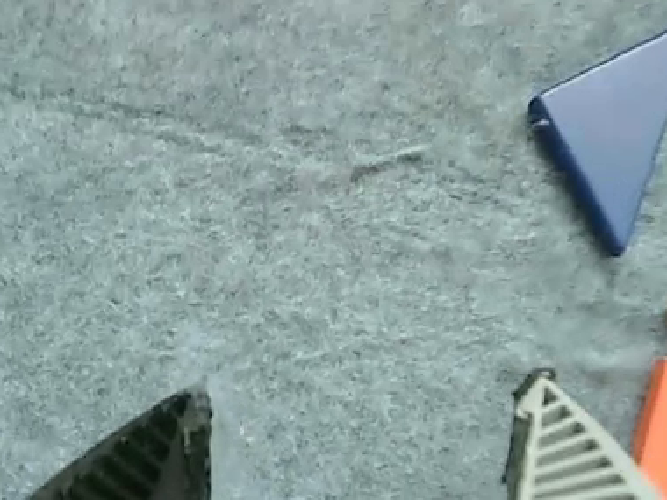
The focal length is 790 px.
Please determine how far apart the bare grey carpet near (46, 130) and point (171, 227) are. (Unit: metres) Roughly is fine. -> 0.05 m
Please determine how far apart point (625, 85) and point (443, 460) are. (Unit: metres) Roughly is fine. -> 0.11 m
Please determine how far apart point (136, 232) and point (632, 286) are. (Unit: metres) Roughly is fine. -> 0.14 m
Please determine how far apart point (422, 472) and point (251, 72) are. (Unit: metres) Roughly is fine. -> 0.12 m
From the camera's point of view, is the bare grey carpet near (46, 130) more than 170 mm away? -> yes
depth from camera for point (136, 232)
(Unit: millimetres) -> 224 mm
